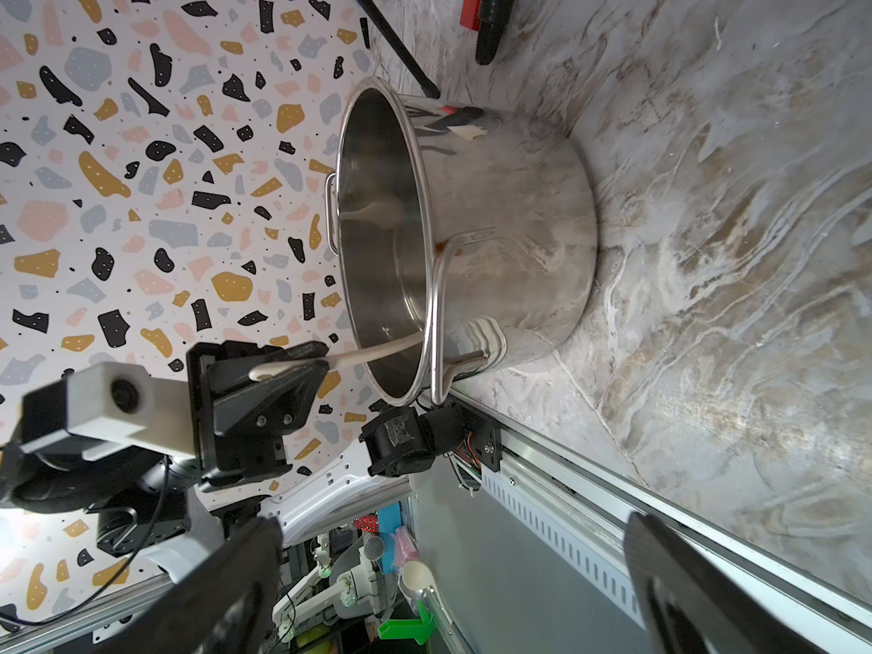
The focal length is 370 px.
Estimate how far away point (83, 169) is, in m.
0.583
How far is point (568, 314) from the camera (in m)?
0.325
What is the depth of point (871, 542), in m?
0.196
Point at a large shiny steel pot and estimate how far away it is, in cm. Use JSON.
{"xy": [462, 210], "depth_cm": 23.9}
